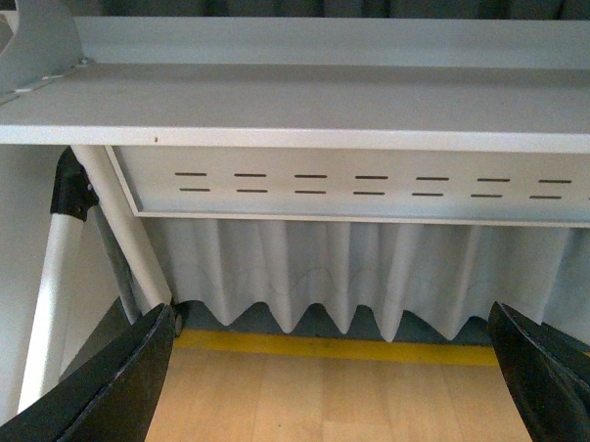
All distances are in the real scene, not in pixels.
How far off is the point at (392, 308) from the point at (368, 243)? Roughly 13.8 centimeters in a straight line.
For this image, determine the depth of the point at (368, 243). It's roughly 72.4 centimeters from the lens.
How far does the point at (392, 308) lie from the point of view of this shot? Depth: 74.8 centimeters.
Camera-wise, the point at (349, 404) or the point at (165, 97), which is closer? The point at (165, 97), by the look of it.
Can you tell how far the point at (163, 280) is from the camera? 72.5 centimeters.
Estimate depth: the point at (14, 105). 38.6 centimeters, roughly.
